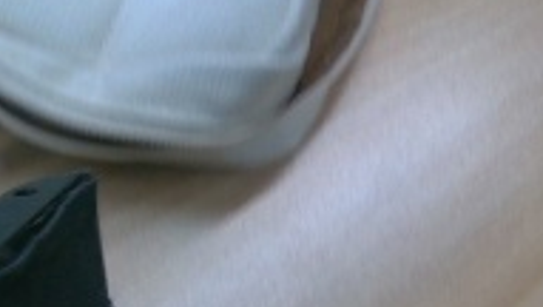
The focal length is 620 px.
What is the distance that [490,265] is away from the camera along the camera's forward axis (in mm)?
166

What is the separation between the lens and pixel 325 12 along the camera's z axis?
0.623 ft

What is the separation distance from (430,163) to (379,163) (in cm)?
1.5

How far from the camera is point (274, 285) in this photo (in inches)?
6.45

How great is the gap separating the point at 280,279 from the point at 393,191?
1.66 inches

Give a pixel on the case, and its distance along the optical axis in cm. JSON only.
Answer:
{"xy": [152, 4], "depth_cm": 15.5}

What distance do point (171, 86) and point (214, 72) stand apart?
11mm

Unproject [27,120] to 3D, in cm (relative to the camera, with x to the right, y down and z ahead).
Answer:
(-5.9, -0.8, 15.8)

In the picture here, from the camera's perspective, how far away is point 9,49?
0.15 metres

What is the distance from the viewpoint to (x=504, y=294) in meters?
0.16

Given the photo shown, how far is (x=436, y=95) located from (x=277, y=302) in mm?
83

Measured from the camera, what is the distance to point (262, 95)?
15.5 cm

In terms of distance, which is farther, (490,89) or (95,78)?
(490,89)

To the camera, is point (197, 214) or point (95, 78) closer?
point (95, 78)

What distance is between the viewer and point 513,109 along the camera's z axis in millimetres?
191

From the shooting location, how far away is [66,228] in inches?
3.53

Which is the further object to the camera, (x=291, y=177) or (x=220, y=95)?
(x=291, y=177)

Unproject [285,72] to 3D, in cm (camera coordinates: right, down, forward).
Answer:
(0.4, -1.9, 15.3)
